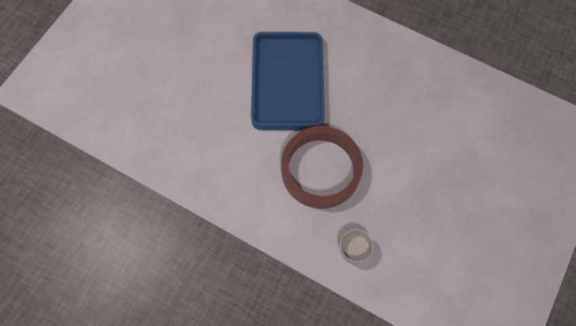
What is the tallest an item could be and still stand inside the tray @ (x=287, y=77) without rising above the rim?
0.010 m
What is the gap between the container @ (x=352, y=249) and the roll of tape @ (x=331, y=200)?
0.035 m
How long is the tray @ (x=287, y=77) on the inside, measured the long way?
0.121 m
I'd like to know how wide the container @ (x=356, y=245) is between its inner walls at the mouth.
0.034 m
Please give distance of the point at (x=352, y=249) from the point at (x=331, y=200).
0.059 m
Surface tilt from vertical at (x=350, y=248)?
90 degrees
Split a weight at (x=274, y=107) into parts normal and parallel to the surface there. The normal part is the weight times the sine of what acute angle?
90 degrees
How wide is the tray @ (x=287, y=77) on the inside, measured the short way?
0.080 m
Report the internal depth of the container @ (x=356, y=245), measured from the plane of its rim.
0.016 m
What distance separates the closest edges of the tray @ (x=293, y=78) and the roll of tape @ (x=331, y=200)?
0.005 m
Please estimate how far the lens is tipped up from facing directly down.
20 degrees
